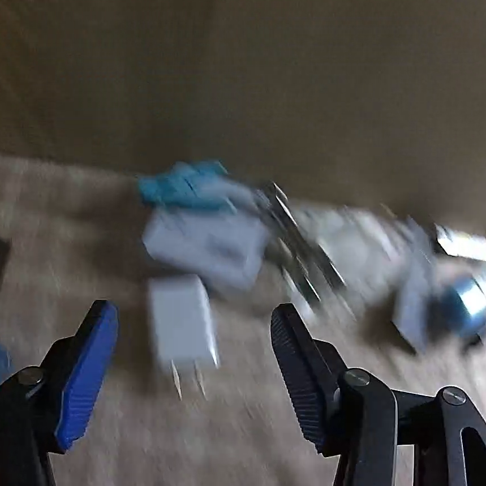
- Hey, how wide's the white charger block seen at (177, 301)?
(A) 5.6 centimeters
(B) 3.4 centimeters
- B
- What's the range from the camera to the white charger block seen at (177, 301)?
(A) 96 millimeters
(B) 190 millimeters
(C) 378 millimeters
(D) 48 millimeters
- B
